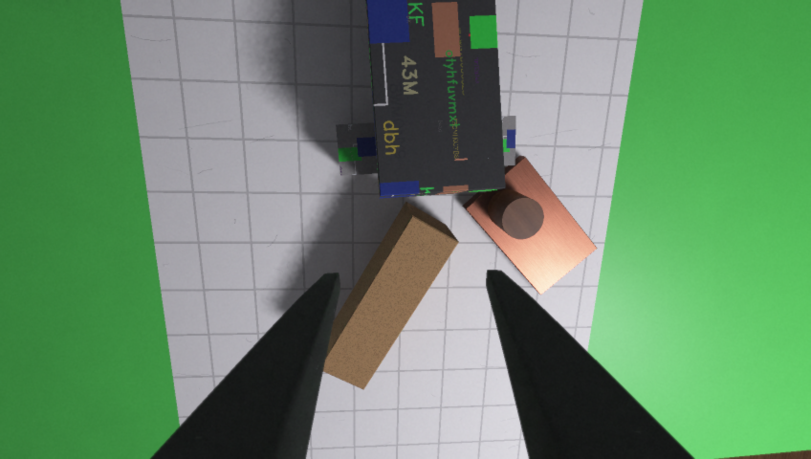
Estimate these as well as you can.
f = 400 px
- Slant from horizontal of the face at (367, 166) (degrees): 0
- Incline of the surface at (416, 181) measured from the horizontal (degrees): 12
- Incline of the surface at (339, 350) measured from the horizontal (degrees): 0
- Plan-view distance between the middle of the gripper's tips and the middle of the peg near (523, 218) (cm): 9
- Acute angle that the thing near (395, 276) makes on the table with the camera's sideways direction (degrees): 59
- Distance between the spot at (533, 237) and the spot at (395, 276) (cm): 12
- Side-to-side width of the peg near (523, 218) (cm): 3
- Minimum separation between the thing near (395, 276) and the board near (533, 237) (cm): 2
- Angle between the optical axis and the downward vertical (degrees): 16
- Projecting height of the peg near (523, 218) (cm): 4
